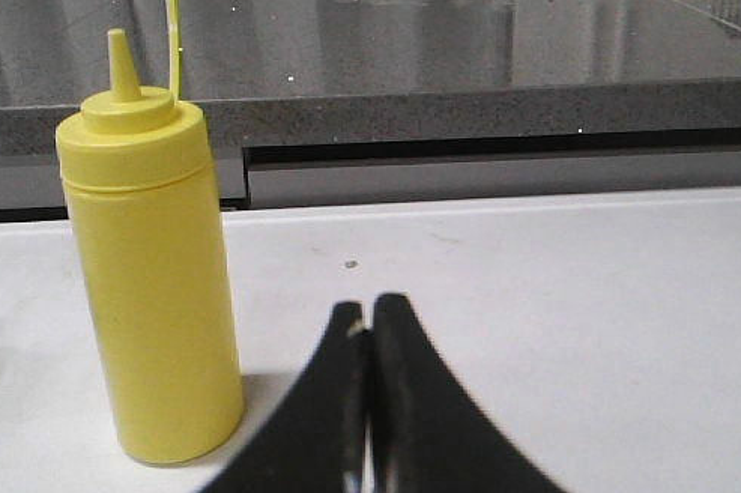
longest dimension the bottle at x=136, y=154
Answer in cm. Say it as you would aloud.

twenty centimetres

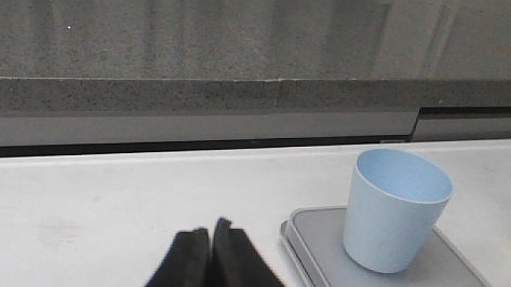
longest dimension the cup at x=406, y=188
Answer in cm. Say it as you would aloud.

ten centimetres

